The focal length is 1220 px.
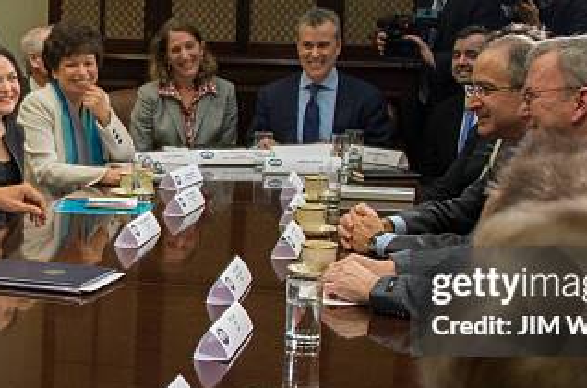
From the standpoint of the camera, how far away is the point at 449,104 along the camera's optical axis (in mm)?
5179

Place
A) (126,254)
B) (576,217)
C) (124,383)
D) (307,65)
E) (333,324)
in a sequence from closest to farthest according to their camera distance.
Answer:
(576,217), (124,383), (333,324), (126,254), (307,65)

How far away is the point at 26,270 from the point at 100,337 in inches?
19.4

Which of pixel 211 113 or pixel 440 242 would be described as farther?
pixel 211 113

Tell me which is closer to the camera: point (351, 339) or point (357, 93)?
point (351, 339)

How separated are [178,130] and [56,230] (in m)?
2.10

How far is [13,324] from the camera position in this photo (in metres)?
2.27

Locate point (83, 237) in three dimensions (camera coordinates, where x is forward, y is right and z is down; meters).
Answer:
(3.20, -0.55, 0.11)

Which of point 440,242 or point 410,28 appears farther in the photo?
point 410,28

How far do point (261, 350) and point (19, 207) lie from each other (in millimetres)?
1403

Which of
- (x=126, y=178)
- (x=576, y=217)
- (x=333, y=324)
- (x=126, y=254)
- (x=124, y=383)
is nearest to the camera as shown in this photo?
(x=576, y=217)

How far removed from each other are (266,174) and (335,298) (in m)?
1.88

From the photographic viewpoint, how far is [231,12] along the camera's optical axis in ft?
22.8

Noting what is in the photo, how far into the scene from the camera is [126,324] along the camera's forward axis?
231 centimetres

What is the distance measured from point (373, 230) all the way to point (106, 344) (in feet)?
3.81

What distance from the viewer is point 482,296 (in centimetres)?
79

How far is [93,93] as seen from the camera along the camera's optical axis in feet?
15.2

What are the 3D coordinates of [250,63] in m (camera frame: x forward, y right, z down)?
(6.83, -0.24, -0.73)

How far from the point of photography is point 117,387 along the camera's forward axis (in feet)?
6.32

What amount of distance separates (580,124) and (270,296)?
3.21 feet

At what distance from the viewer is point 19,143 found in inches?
162

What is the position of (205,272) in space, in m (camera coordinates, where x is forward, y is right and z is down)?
(2.81, -0.20, 0.18)

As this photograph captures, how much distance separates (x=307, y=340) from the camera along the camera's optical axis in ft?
7.16
